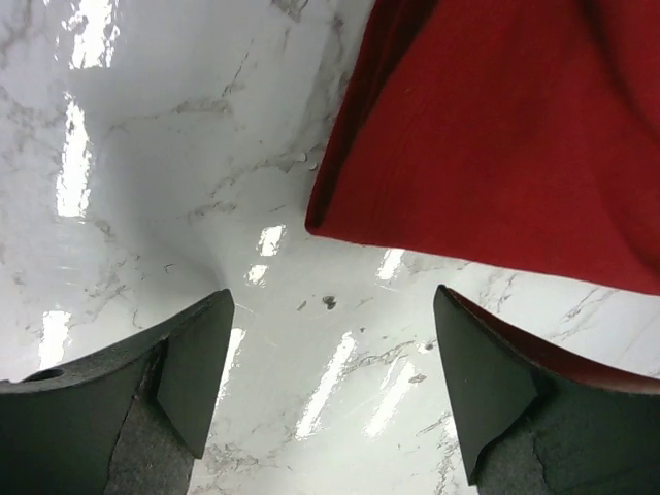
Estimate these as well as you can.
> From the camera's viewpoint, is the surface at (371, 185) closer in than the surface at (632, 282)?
Yes
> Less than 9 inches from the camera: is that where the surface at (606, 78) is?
Yes
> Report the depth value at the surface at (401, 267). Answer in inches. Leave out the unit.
7.0
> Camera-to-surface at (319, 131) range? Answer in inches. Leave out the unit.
5.3
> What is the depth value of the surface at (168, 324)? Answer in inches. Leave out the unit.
4.2
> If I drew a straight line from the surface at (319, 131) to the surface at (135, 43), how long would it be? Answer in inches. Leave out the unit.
2.3
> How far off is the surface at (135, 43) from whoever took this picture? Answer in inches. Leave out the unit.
4.2
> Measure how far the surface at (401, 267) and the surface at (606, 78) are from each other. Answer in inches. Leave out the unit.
4.3
